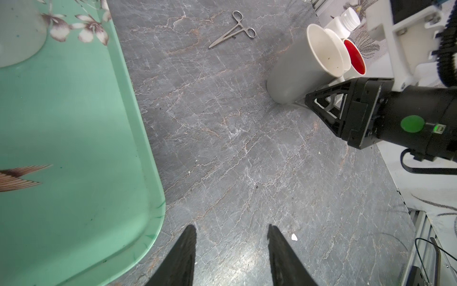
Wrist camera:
Input: Taking min over x of the image's centre point and the mug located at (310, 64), which would be picked, the object or the centre?
Output: The centre
Input: On which side should I place a label so it sits over the green tray located at (81, 223), right or left?
Output: Left
